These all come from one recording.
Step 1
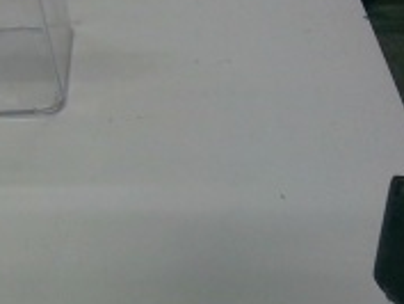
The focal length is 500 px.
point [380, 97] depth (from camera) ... 22.6 cm
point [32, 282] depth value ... 16.4 cm
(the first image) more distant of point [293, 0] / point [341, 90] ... point [293, 0]
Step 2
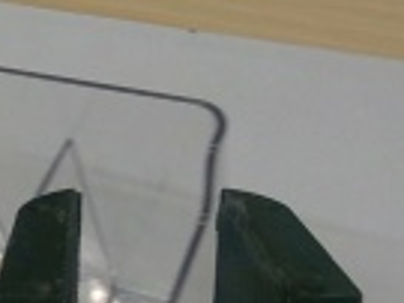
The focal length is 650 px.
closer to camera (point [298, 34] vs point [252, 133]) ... point [252, 133]
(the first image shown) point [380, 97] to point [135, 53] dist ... 10.7 cm
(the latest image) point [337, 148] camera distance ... 26.8 cm
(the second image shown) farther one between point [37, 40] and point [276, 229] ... point [37, 40]
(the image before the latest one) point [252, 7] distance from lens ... 25.8 cm
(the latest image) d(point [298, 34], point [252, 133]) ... 9.1 cm
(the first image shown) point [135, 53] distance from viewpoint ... 23.6 cm
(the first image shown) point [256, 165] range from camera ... 20.1 cm
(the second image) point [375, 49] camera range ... 33.5 cm
